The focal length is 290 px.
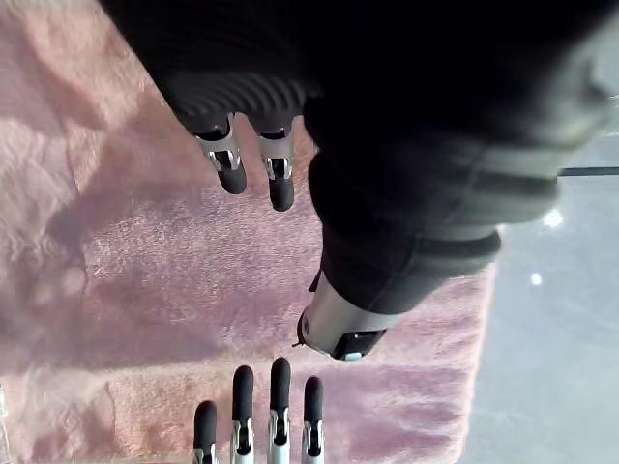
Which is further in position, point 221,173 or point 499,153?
point 221,173

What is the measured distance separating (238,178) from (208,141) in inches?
4.11

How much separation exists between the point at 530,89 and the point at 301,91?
1.75 inches

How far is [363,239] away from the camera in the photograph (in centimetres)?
6.5

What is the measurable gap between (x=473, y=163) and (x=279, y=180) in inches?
6.99

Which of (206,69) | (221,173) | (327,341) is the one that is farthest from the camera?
(221,173)

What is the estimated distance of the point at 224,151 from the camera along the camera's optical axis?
0.520 ft

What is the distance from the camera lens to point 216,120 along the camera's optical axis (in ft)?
0.305

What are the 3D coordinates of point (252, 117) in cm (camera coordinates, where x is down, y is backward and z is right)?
(-3.6, -8.5, -1.9)

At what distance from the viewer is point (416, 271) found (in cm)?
6.4

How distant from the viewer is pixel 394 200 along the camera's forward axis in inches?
2.12

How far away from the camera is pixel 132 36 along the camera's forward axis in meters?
0.061

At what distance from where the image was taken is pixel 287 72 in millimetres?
62

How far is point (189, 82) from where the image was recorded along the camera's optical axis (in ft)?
0.236

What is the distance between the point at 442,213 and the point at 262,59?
47mm

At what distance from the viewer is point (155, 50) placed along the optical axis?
0.063 metres

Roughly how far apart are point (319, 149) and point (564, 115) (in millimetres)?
40

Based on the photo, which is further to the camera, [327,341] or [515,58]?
[327,341]

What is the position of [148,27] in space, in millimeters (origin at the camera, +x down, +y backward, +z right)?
(-43, -58, -34)

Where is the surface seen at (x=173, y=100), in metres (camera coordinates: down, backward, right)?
(-0.039, -0.080, -0.039)

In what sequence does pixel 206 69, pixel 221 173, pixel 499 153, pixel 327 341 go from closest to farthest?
1. pixel 499 153
2. pixel 206 69
3. pixel 327 341
4. pixel 221 173

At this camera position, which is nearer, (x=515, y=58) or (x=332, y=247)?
(x=515, y=58)

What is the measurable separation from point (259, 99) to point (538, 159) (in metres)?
0.061
